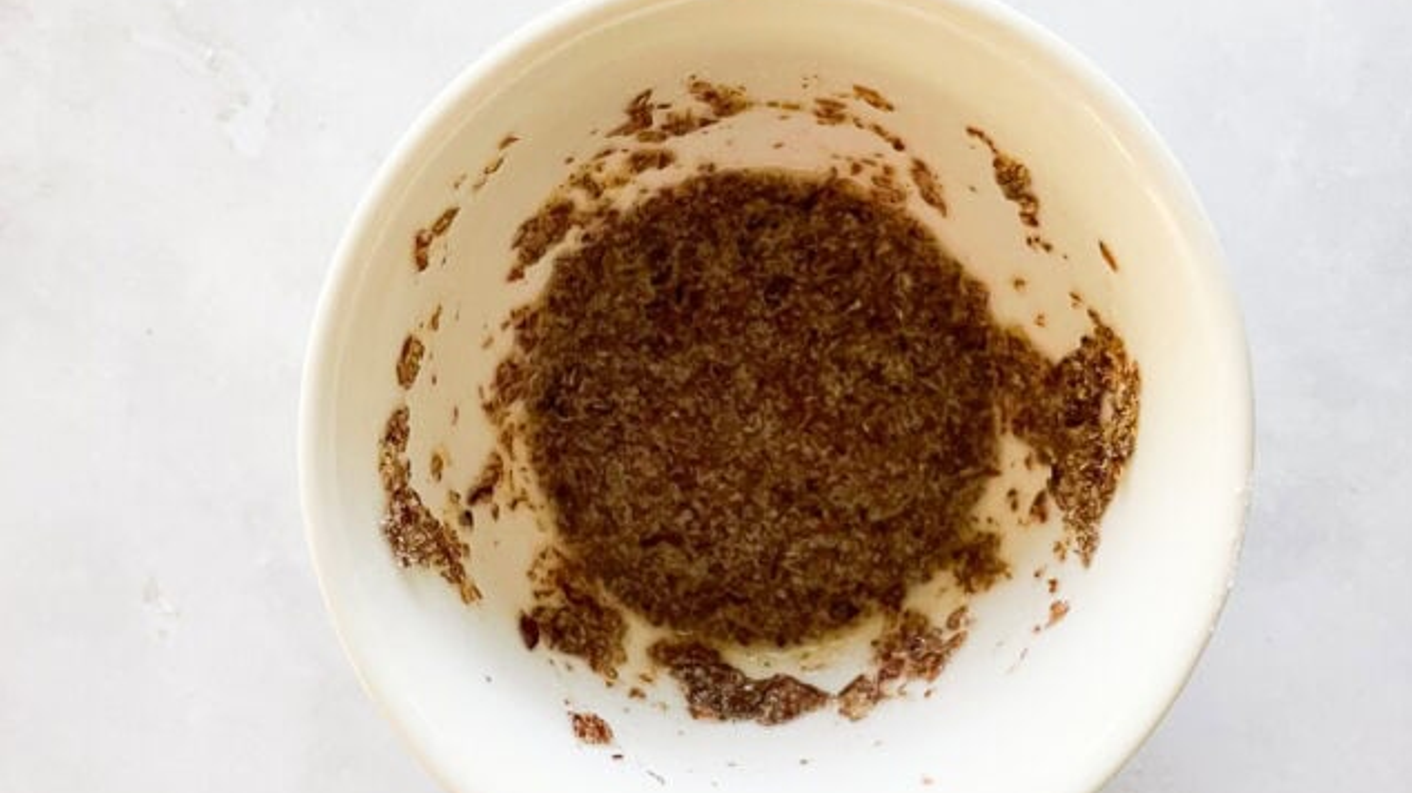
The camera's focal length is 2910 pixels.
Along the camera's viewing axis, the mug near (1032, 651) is 394 mm out.
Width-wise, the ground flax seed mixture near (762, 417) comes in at 93 mm.
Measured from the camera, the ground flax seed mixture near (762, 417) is 429 mm away.
